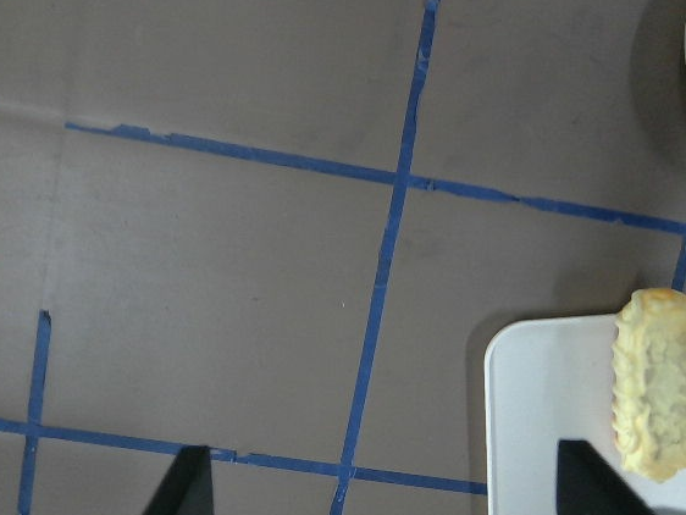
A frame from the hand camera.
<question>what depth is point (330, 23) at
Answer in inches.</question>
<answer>16.1 in</answer>
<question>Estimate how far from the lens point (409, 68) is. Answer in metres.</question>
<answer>0.418 m</answer>
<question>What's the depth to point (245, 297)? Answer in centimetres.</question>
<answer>43.4 cm</answer>
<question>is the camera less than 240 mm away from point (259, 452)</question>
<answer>No</answer>
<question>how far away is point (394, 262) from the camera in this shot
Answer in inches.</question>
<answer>17.2 in</answer>
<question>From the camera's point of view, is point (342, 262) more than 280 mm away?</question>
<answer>Yes</answer>
